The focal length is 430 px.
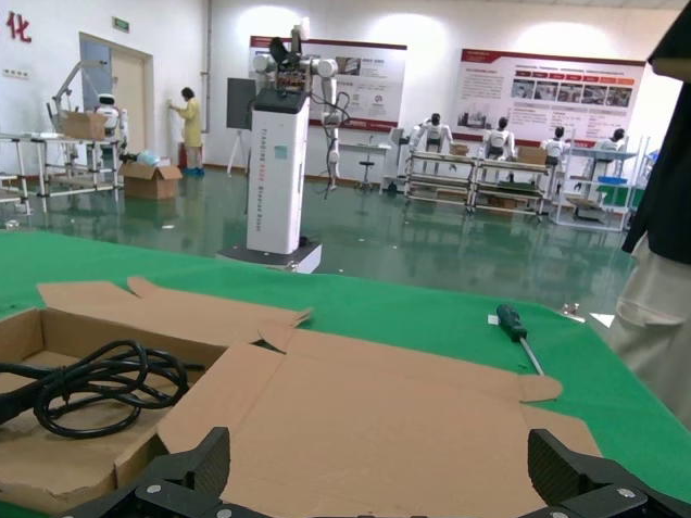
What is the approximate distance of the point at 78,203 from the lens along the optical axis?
14.058ft

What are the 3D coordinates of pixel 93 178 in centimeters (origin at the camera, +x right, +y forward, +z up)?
(-282.6, 475.8, 90.3)

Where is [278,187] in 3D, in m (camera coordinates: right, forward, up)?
(-0.390, 2.493, 0.418)

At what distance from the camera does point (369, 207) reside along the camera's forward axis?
544.3cm

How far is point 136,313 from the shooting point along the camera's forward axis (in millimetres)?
532

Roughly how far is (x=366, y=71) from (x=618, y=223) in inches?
160.57

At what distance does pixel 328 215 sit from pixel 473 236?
1607 mm

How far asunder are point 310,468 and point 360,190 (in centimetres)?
630.0

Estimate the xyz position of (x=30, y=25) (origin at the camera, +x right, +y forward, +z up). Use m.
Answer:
(-3.428, 4.622, 2.547)

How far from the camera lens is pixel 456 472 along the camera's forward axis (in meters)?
0.309

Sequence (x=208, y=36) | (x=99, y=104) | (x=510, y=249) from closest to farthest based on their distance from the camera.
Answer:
(x=510, y=249) < (x=99, y=104) < (x=208, y=36)

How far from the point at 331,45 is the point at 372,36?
601 mm

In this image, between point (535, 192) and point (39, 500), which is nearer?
point (39, 500)

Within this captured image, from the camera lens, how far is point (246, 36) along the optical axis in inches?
251.78

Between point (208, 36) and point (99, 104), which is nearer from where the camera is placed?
point (99, 104)

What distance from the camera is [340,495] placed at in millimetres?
277

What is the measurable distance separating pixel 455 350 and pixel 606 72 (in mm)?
6966

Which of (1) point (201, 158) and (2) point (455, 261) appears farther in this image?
(1) point (201, 158)

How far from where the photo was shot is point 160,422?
29.7cm

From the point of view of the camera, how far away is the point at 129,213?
4.131 metres

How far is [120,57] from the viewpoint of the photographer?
18.244ft

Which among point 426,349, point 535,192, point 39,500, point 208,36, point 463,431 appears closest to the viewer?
point 39,500

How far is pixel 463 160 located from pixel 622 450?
5.980 m
